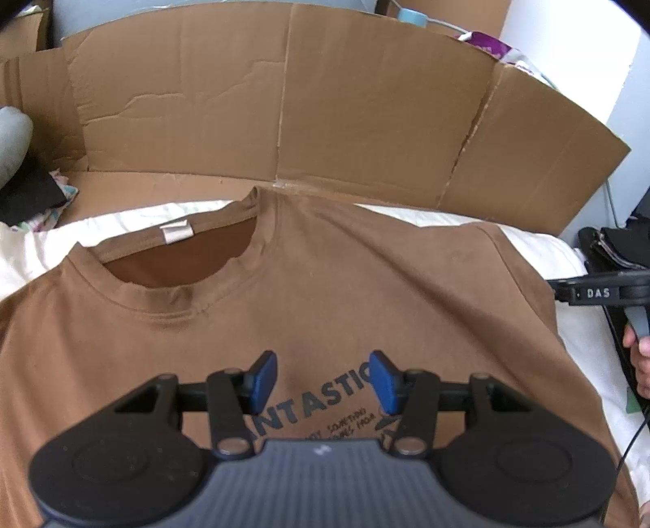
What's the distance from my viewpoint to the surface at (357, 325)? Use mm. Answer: Approximately 202 mm.
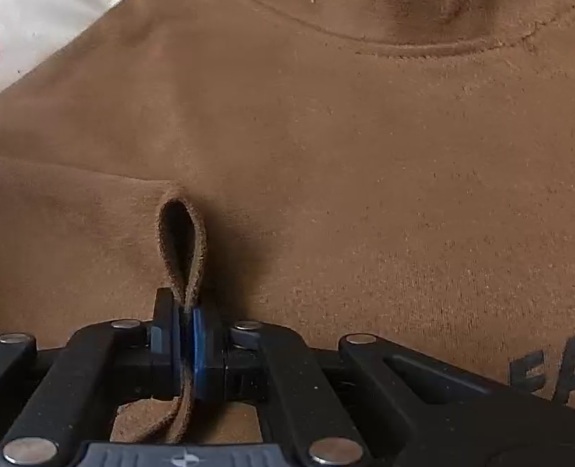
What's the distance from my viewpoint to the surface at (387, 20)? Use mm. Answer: Approximately 157 mm.
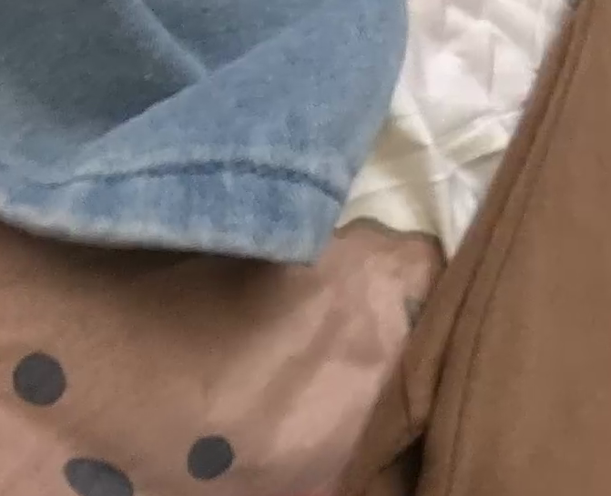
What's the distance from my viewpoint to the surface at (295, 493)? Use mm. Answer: Approximately 153 mm.
